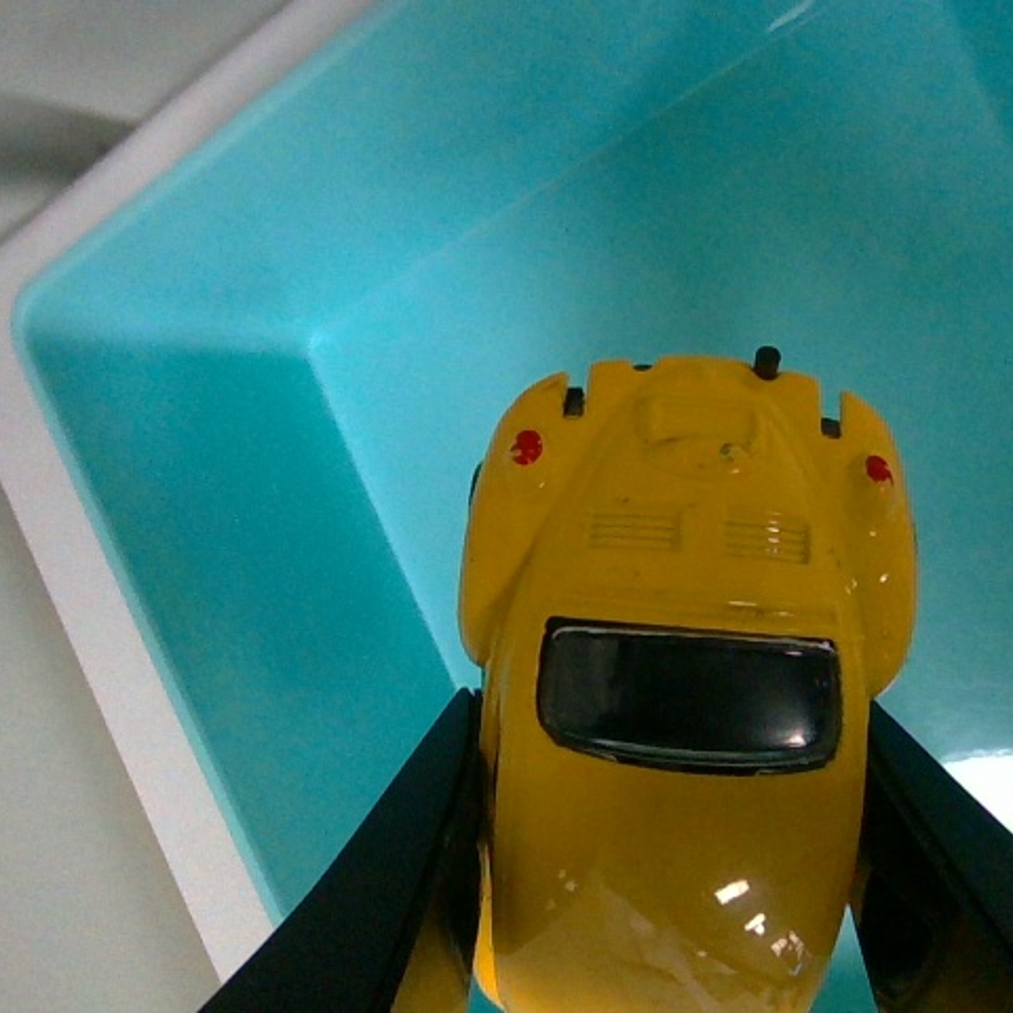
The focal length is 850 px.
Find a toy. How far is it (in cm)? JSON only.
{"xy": [682, 697], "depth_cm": 7.2}
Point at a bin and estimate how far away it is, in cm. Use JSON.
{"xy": [165, 528], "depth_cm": 23.2}
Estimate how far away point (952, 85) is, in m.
0.222
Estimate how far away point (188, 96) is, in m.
0.219
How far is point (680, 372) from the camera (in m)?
0.084
